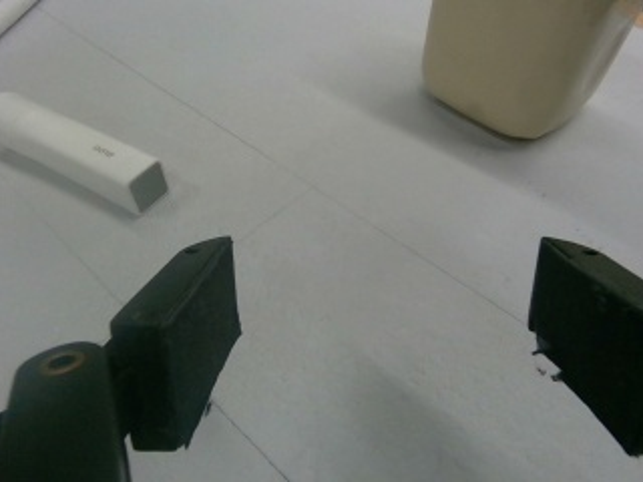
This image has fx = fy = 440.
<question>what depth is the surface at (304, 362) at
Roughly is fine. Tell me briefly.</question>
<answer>The scene depth at the surface at (304, 362) is 148 millimeters.</answer>
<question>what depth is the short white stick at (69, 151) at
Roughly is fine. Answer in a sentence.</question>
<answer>The scene depth at the short white stick at (69, 151) is 185 millimeters.</answer>
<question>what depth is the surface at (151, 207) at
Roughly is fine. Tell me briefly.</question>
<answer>The scene depth at the surface at (151, 207) is 192 millimeters.</answer>
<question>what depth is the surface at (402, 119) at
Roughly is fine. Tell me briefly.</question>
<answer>The scene depth at the surface at (402, 119) is 236 millimeters.</answer>
